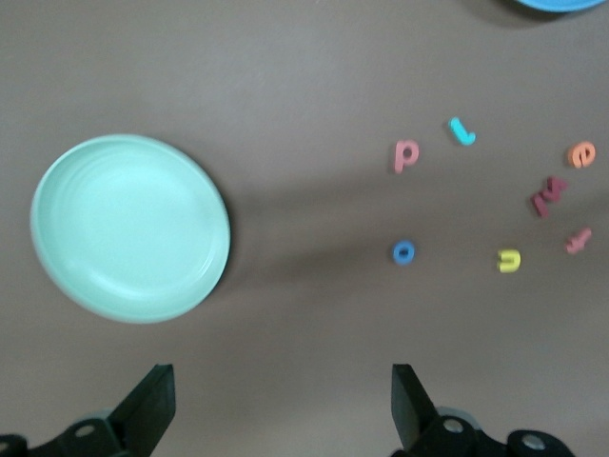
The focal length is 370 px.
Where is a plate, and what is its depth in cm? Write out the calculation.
Position in the image: (129, 218)
Endpoints: (39, 182), (220, 273)
Span in pixels = sqrt((220 - 39)**2 + (273 - 182)**2) = 203 px
Actual span ~ 19.6 cm
Distance = focal length * actual span / span in pixels = 370 * 19.6 / 203 = 35.7 cm
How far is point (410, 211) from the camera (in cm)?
41.4
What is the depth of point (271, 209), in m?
0.405
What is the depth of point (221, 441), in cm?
48.3
